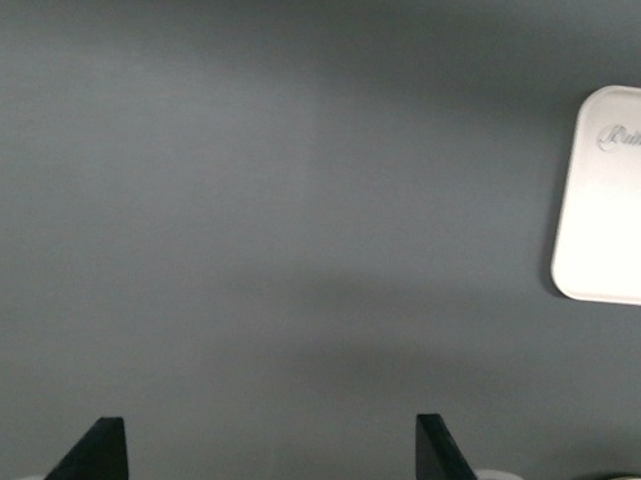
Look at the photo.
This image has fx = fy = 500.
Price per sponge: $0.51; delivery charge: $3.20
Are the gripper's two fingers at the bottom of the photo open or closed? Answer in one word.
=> Open
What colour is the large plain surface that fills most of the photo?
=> The surface is grey.
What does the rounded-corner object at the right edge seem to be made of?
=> Possibly smooth plastic
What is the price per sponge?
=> The price per sponge is $0.51.
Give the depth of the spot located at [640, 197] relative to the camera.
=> About 53.9 centimetres.
